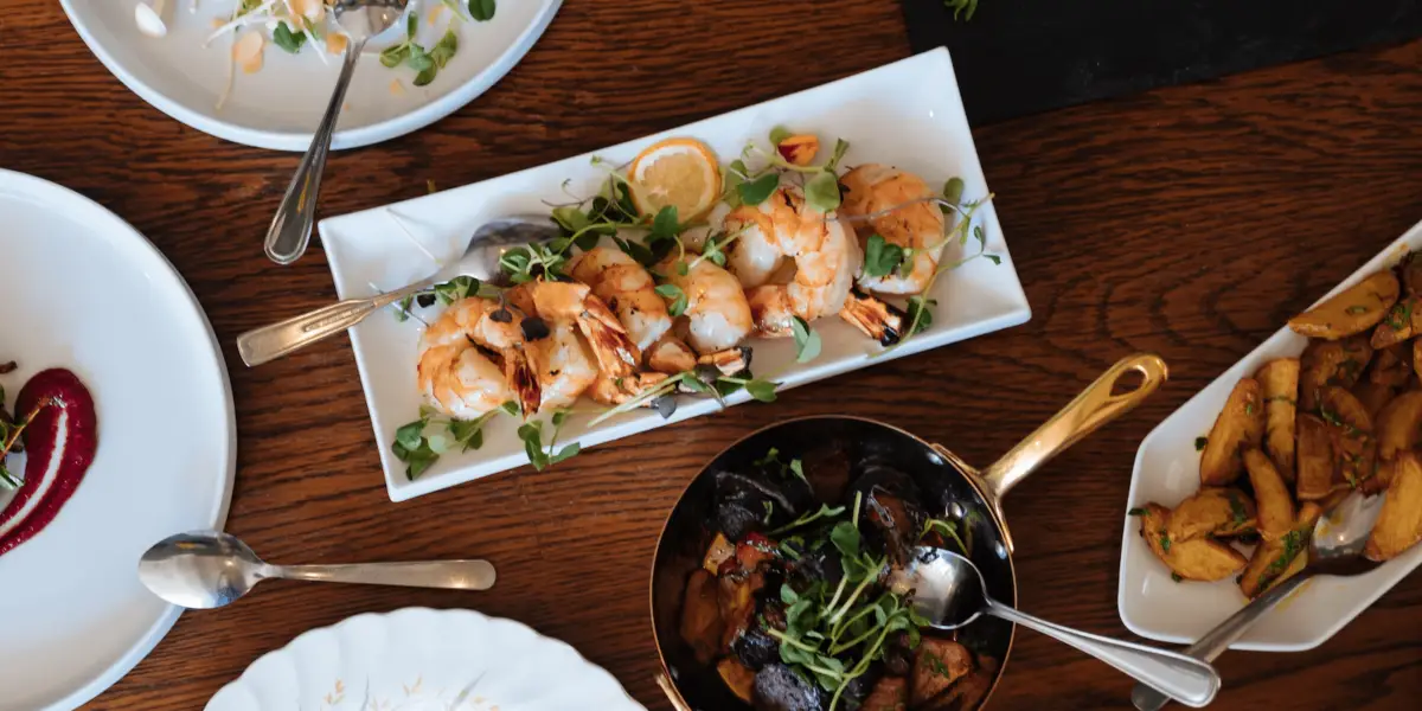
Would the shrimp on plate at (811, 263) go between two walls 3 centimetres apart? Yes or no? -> no
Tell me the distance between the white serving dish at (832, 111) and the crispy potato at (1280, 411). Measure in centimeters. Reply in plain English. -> About 25.9 centimetres, straight-line.
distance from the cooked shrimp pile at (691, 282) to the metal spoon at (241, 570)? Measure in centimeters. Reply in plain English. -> About 25.4 centimetres, straight-line.
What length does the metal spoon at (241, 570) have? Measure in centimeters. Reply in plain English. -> close to 16.8 centimetres
